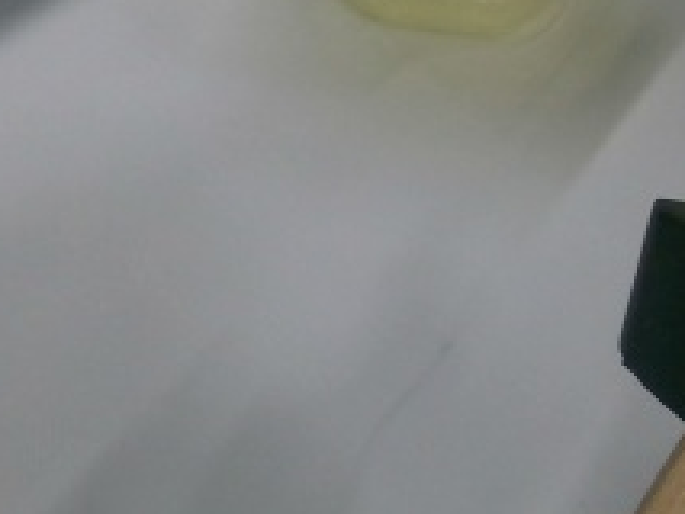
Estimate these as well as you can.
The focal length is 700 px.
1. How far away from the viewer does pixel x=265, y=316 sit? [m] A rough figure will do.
I'd say 0.15 m.
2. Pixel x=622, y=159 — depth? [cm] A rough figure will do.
About 19 cm from the camera.
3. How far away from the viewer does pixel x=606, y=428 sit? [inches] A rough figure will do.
Approximately 6 in.
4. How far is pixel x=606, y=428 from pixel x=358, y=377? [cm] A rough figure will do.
Estimated: 5 cm.
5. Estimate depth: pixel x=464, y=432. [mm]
Pixel x=464, y=432 sits about 144 mm away.
